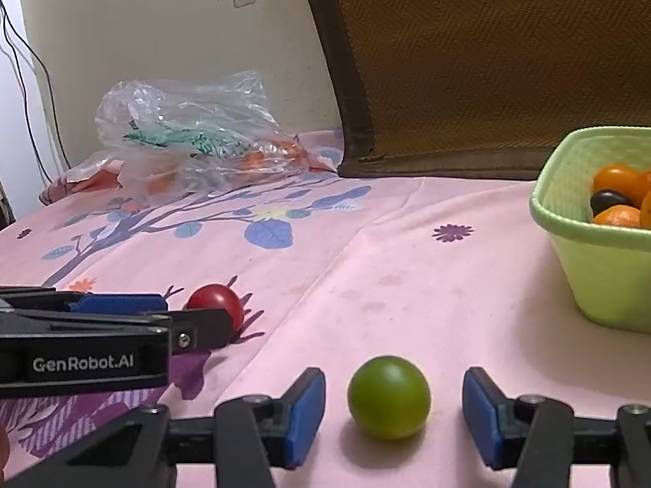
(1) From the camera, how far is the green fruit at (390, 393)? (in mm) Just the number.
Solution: 142
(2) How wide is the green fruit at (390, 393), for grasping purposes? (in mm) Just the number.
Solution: 27
